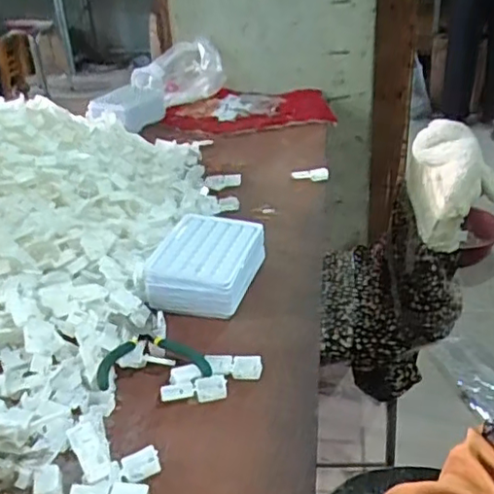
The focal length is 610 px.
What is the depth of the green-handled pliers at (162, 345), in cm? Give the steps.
Edge pixels: (95, 376), (208, 362)
Actual span across the line of sight ≈ 10.2 cm
Apparent span = √((208 - 95)² + (376 - 362)²) = 114 px
Distance from the camera = focal length × actual span / apparent span = 610 × 10.2 / 114 = 54.6 cm
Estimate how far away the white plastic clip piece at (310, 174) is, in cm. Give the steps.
Edge pixels: (291, 177), (329, 172)
Actual span across the line of sight ≈ 6.0 cm
Apparent span = √((329 - 291)² + (177 - 172)²) = 38 px
Distance from the camera = focal length × actual span / apparent span = 610 × 6.0 / 38 = 96.3 cm
